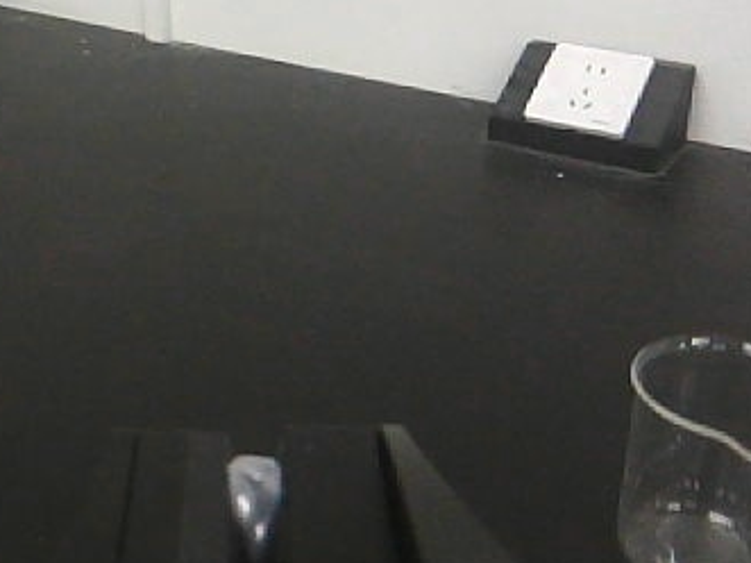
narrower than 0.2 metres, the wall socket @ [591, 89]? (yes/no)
yes
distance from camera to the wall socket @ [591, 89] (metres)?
The wall socket @ [591, 89] sits about 0.953 metres away.
